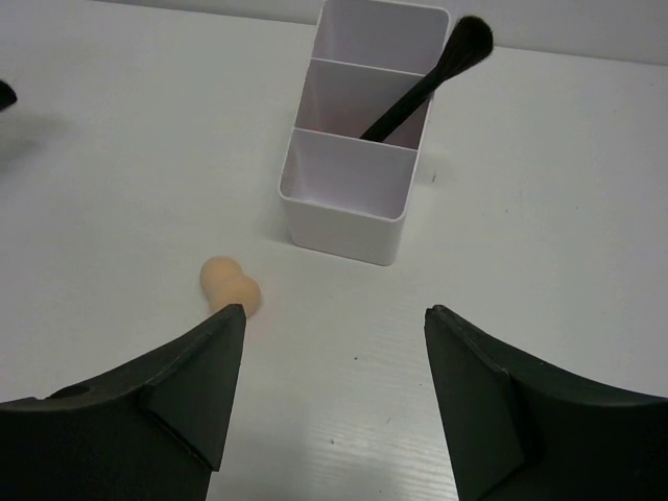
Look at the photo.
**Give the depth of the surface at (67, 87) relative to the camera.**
~465 millimeters

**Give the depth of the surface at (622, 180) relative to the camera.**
~385 millimeters

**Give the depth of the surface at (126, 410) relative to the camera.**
~68 millimeters

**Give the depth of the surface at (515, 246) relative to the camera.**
~352 millimeters

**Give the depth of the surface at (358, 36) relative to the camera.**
~326 millimeters

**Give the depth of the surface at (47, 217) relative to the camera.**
~376 millimeters

